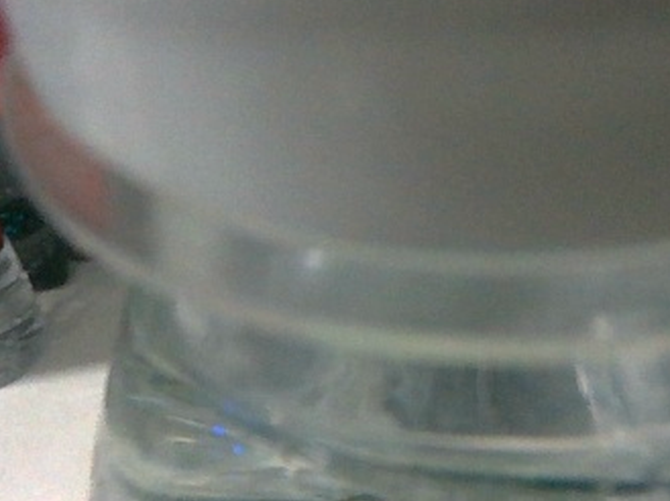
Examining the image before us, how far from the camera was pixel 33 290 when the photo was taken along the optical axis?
446 millimetres

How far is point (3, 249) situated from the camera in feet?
1.278

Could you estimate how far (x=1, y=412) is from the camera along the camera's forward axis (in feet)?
1.291

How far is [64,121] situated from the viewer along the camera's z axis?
344 mm

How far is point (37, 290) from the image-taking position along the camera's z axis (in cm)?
44.7

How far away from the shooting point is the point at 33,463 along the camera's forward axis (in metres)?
0.365

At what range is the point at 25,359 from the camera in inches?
15.92
